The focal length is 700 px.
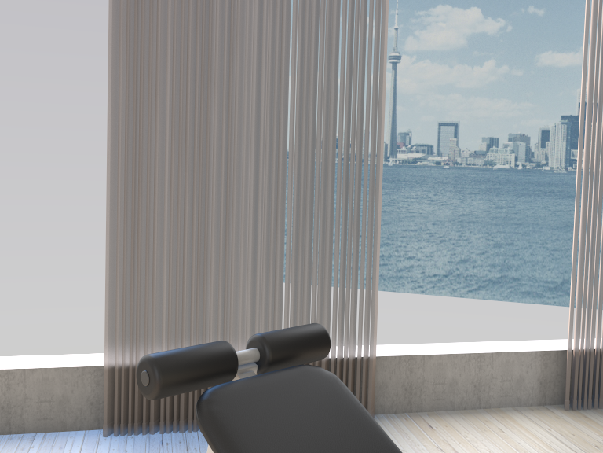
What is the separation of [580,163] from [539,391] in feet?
3.51

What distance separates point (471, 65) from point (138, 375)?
31.5 m

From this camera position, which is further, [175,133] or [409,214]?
[409,214]

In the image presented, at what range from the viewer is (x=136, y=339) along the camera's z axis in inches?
110

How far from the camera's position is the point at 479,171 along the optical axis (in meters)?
31.1

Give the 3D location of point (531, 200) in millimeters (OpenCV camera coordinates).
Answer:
(10190, -1129, 30478)

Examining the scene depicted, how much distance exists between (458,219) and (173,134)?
29.8 m

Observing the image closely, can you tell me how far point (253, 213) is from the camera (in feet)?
9.31

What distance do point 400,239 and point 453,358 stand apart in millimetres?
29629

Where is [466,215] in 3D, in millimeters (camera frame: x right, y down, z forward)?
(7510, -483, 31424)

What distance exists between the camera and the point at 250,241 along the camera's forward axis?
2832mm

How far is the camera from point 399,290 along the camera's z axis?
32.7 m

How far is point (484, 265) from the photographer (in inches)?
1235

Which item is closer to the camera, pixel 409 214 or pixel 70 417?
pixel 70 417

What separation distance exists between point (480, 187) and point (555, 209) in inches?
132

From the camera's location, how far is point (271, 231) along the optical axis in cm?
285

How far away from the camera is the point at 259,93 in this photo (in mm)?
2815

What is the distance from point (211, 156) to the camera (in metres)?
2.80

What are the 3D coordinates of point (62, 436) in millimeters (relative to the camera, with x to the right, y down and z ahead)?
(-939, 821, 2796)

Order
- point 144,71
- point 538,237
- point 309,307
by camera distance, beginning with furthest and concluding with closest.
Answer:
point 538,237 > point 309,307 > point 144,71

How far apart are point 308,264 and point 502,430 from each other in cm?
108

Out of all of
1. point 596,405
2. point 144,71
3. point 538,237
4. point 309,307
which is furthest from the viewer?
point 538,237

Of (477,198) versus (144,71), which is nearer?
(144,71)
